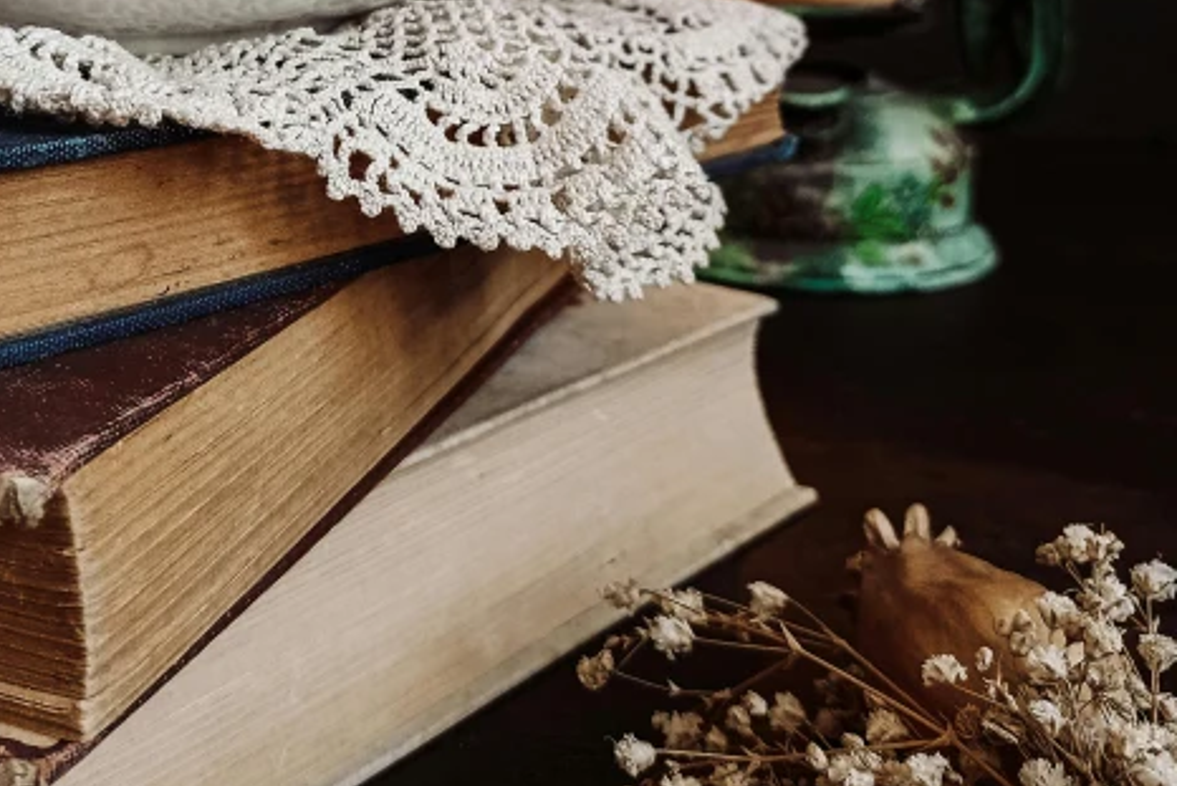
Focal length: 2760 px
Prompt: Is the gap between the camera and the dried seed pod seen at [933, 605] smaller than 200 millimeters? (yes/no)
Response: no

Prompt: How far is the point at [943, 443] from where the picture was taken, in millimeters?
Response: 515 millimeters

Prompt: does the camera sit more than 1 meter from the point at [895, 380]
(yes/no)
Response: no

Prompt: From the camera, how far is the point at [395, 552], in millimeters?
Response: 427 millimeters

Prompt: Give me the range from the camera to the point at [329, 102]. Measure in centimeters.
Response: 41.5 centimeters

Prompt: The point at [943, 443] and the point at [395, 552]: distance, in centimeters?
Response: 13.6 centimeters

